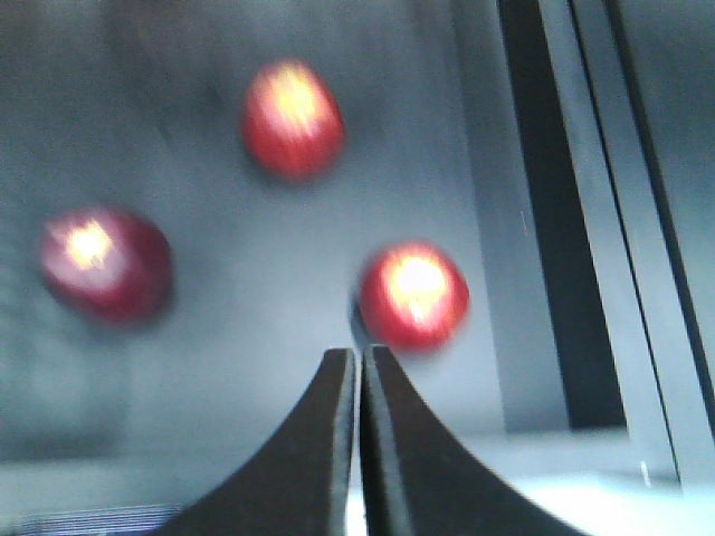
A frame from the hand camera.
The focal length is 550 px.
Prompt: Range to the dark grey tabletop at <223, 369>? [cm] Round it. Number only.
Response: 37

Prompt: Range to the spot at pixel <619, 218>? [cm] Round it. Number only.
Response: 36

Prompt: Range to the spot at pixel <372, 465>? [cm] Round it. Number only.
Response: 9

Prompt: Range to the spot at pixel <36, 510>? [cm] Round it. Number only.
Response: 27

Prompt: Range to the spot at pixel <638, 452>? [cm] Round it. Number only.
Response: 30

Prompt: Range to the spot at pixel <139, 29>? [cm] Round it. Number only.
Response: 45

